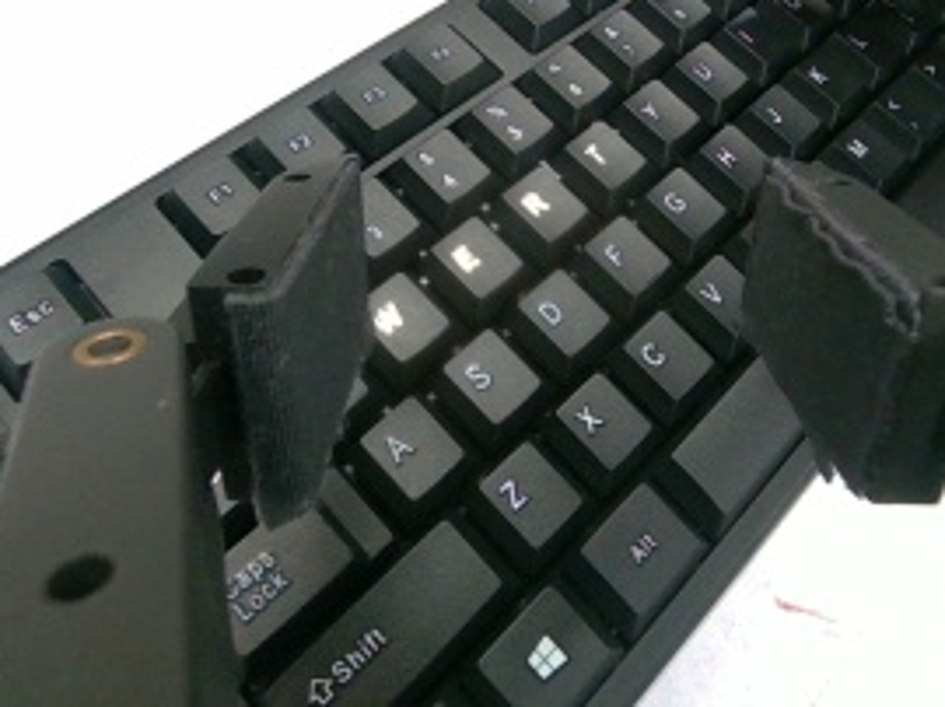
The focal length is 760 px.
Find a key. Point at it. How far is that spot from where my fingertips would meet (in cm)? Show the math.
Where the fingertips would meet: at (541, 253), depth ≈ 10.8 cm
Key: at (526, 498), depth ≈ 12.7 cm
Ahead = object depth - fingertip depth = 12.7 - 10.8 = 1.9 cm
Right of the fingertips ≈ -0.2 cm
Down from the fingertips ≈ 4.0 cm
Total distance = √(ahead² + right² + down²) = √(1.9² + (-0.2)² + 4.0²) = 4.4 cm
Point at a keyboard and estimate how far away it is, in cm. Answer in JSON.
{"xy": [572, 474], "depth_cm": 13.3}
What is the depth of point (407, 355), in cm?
13.4
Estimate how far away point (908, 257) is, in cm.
8.1
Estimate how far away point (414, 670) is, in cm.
11.3
